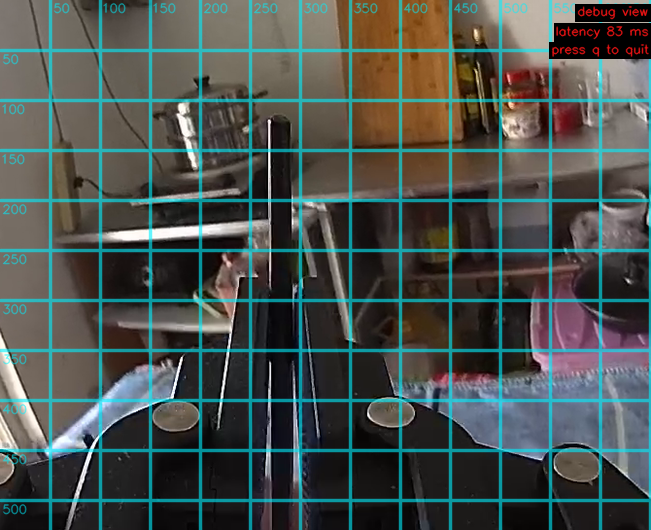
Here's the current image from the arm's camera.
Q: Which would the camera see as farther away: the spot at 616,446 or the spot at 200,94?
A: The spot at 200,94
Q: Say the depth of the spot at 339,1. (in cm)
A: About 146 centimetres
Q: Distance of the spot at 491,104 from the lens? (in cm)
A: About 142 centimetres
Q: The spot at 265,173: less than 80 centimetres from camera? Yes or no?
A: No
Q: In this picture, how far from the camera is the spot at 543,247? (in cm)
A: About 143 centimetres
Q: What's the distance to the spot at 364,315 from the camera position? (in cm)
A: About 145 centimetres
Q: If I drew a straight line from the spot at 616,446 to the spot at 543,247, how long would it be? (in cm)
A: About 106 centimetres
